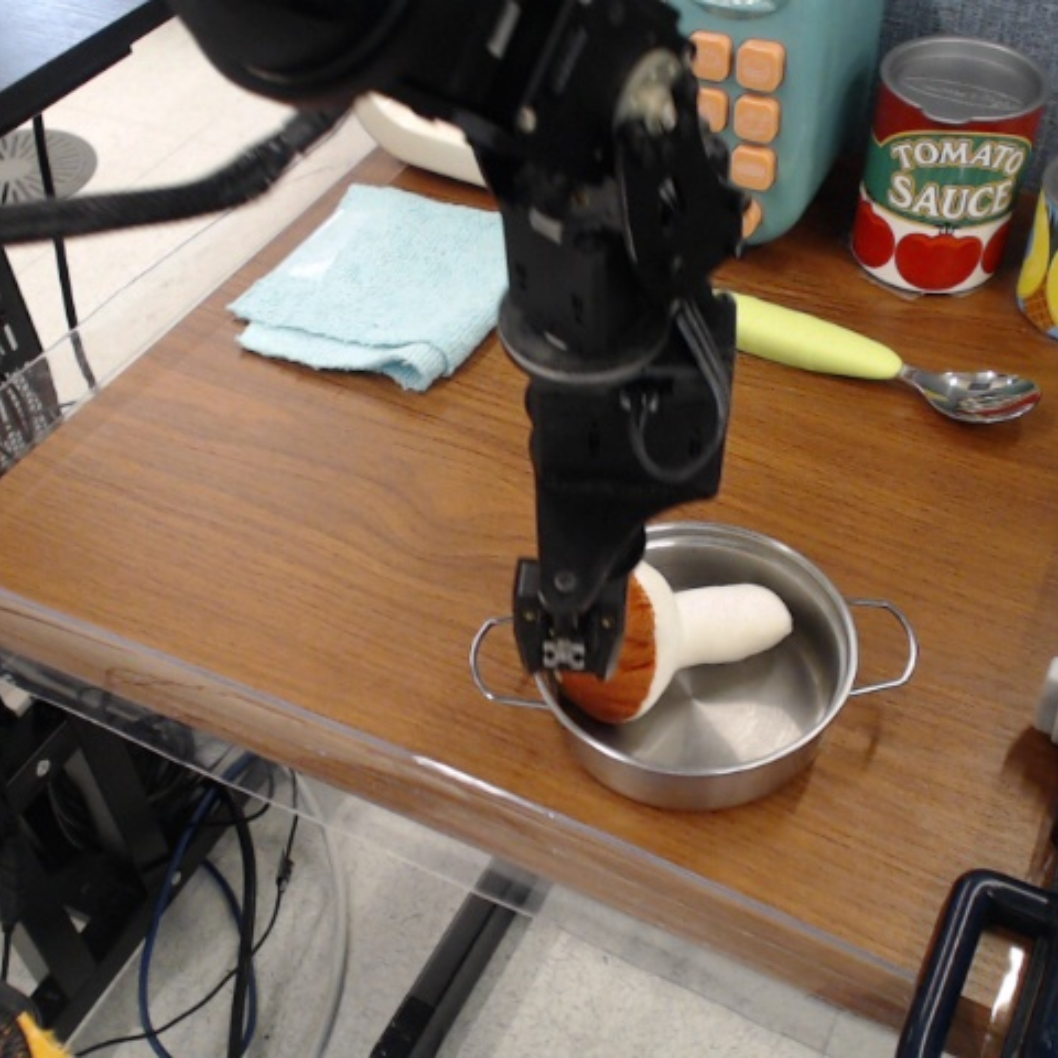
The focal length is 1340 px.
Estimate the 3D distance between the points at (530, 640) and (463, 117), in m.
0.162
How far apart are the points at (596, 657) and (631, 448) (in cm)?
7.2
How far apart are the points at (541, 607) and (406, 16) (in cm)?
17.9
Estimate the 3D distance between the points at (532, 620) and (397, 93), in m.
0.161
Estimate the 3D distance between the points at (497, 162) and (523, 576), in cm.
10.4
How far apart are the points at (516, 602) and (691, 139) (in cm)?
12.6
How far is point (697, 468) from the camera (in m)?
0.327
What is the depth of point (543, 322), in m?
0.301
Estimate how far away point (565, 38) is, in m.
0.221
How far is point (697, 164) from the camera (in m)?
0.267
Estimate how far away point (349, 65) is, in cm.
18.4
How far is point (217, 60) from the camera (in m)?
0.195
